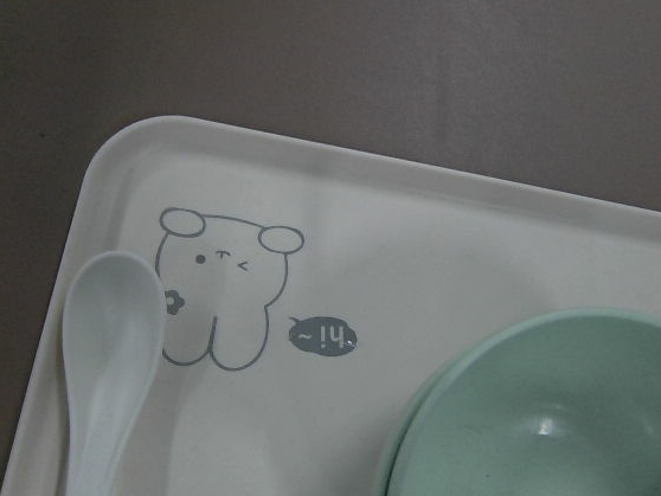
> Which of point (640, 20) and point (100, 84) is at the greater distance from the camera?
point (640, 20)
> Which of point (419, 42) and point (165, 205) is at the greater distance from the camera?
point (419, 42)
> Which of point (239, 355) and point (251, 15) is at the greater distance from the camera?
point (251, 15)
